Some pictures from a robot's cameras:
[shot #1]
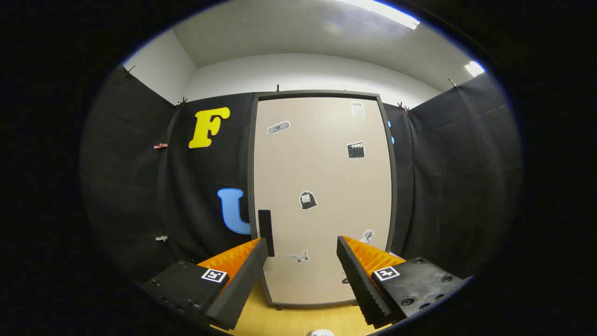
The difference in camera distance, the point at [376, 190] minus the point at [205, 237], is -40 cm.
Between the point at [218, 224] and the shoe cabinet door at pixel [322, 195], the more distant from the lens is the point at [218, 224].
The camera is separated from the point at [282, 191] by 36 cm.
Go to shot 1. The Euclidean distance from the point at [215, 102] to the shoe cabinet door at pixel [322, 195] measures 105 cm.
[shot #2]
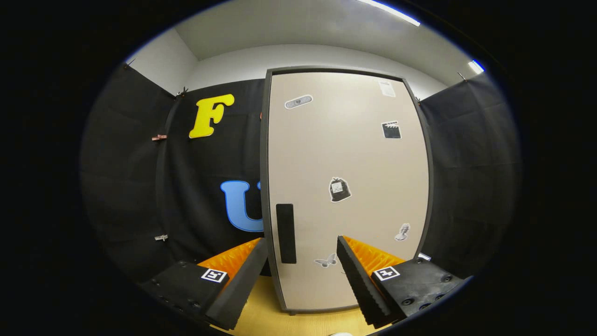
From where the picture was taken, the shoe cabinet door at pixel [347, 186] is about 28 cm away.
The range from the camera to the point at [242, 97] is 76 cm.
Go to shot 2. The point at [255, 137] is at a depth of 75 cm.
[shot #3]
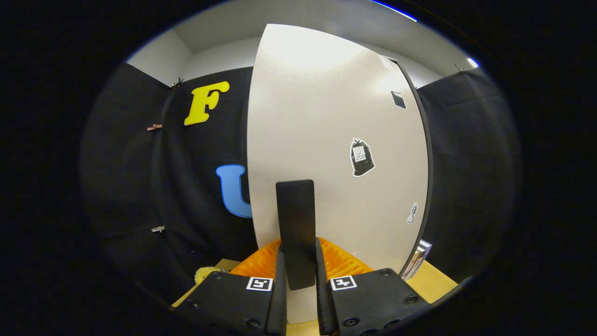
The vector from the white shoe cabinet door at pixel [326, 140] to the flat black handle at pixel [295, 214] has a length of 10 cm.
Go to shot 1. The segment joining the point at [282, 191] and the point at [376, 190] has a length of 23 cm.
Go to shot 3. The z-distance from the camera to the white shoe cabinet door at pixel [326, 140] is 17 cm.
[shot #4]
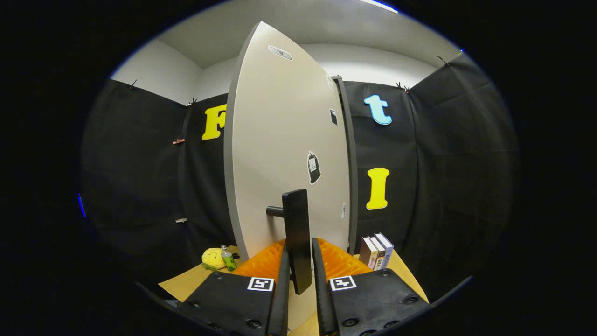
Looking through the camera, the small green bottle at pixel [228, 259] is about 55 cm away.
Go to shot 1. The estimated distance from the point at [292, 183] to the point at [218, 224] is 71 cm.
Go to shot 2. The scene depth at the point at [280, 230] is 28 cm.
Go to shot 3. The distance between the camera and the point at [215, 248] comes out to 67 cm.
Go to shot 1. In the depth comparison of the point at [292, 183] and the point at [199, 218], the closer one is the point at [292, 183].
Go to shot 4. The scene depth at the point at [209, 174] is 93 cm.
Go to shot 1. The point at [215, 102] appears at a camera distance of 85 cm.
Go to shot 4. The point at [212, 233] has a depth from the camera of 92 cm.
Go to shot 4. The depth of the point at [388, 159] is 88 cm.
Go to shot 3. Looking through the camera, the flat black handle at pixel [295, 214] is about 12 cm away.
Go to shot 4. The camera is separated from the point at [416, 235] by 79 cm.
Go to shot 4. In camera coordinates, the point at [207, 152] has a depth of 93 cm.
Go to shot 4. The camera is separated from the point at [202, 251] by 88 cm.
